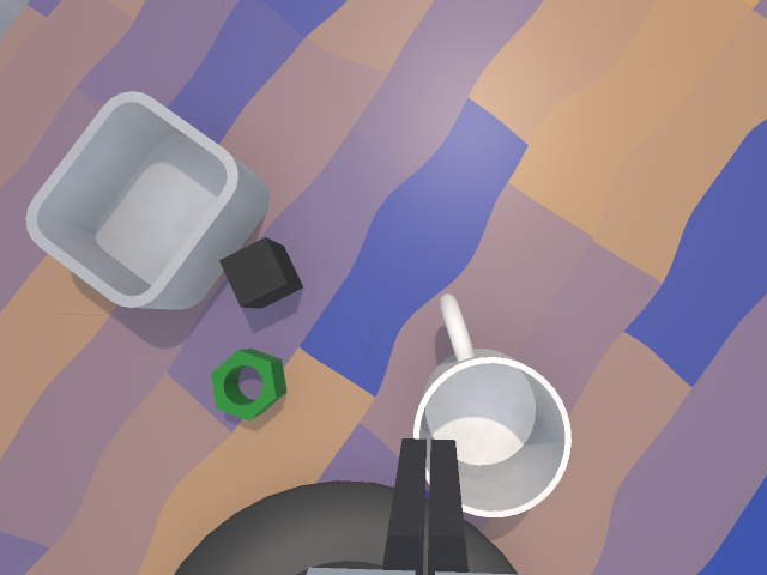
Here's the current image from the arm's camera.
- Shift needed to aim at the tray at <146, 206>, excluding any forward motion? Give it in millimeters.
- Left 197 millimeters and up 78 millimeters.
- Shift needed to aim at the cube at <261, 273>, excluding any forward motion? Give it in millimeters.
- Left 104 millimeters and up 36 millimeters.
- Shift needed to aim at pixel <464, 328>, excluding any forward motion? Give it in millimeters.
- Right 17 millimeters and up 11 millimeters.
- what's the forward distance to the tray at <146, 206> from the fingertips along the gripper's axis
Give it in millimeters.
- Approx. 205 millimeters.
- What is the depth value of the mug at <494, 424>? Give it in millimeters.
- Approx. 294 millimeters.
- Compute the distance along the gripper's forward axis from the finger tips to the nut at <231, 391>. Give it in millimeters.
- Approx. 170 millimeters.
- Would a move to the left bring the gripper in line with the nut at <231, 391>?
- Yes.
- Tool tip moves 100 millimeters along its heading. Still short of the cube at <261, 273> afterwards?
- Yes.
